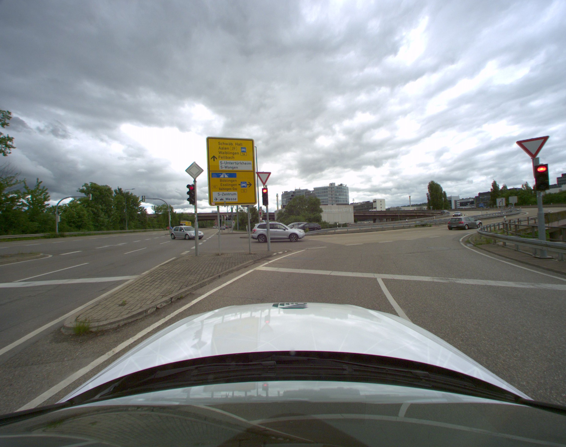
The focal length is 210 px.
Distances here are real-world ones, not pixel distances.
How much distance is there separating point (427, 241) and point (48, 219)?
46.1 meters

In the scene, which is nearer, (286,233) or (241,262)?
(241,262)

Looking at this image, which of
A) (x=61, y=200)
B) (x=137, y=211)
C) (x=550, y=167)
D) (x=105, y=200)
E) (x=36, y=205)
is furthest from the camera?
(x=137, y=211)

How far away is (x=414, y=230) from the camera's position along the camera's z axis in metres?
26.7

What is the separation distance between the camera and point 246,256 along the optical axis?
9112 mm

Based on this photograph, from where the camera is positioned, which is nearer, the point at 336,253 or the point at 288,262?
the point at 288,262

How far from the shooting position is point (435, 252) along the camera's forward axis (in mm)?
9763

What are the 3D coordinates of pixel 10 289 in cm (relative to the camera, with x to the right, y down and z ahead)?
(-683, 165, 523)

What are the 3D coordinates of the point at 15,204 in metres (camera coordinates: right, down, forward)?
(-33.10, -2.14, 25.84)

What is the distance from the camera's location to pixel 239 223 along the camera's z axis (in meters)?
66.0

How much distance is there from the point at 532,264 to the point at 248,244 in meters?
14.4

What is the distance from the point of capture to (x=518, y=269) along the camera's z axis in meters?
6.37

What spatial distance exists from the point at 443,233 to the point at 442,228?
7795 mm

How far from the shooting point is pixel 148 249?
14007mm

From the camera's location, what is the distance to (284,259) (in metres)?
8.78

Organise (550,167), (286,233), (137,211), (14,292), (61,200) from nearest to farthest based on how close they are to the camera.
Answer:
(14,292) → (550,167) → (286,233) → (61,200) → (137,211)

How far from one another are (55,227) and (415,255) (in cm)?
4777

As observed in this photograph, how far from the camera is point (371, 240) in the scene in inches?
656

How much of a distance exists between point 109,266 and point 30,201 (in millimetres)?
36332

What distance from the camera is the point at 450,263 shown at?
24.1 ft

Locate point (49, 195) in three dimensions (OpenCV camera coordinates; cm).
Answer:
(-3478, -389, 3097)

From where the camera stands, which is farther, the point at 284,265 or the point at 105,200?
the point at 105,200

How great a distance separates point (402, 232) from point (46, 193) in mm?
49471
